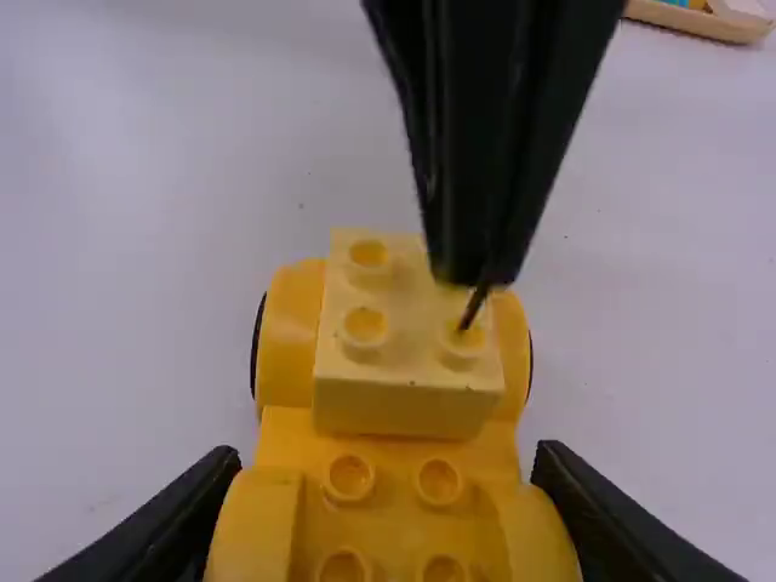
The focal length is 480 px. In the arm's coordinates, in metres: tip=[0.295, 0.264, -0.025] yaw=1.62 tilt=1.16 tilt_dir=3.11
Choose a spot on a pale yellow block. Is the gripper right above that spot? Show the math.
Pale yellow block: at (406, 393)
Spot straight below the gripper: (392, 471)
Error right in the image ≈ -0.002 m
Error up in the image ≈ 0.004 m
Image right, in the arm's axes = (cos(yaw), sin(yaw)) = (cos(1.62), sin(1.62)) = (-0.049, 0.999)
Image up, in the arm's axes = (-sin(yaw), cos(yaw)) = (-0.999, -0.049)
Move = error right × image right + error up × image up = -0.002 × (-0.049, 0.999) + 0.004 × (-0.999, -0.049) = (-0.004, -0.002) m
New position = tip + move = (0.295, 0.264) + (-0.004, -0.002) = (0.291, 0.262) m
Length of the move = √((-0.004)² + (-0.002)²) = 0.004 m
Lined up (within 0.02 m)? 0.004 < 0.02, so yes
